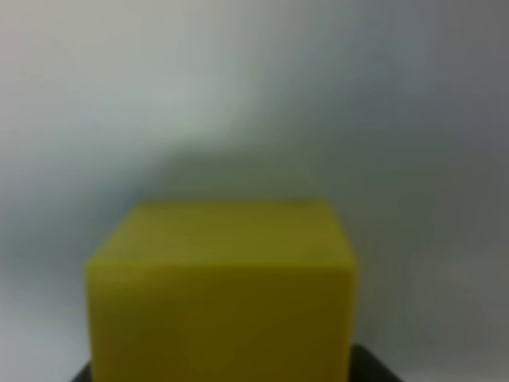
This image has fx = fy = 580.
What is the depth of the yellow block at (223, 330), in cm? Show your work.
Actual size ≈ 4.4 cm
Edges: (90, 330), (350, 330)
Size in pixels = 350 - 90 = 260 px
Depth = focal length * actual size / size in pixels = 580 * 4.4 / 260 = 9.8 cm
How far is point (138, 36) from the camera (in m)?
0.117
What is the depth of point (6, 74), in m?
0.122
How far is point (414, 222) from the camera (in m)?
0.125
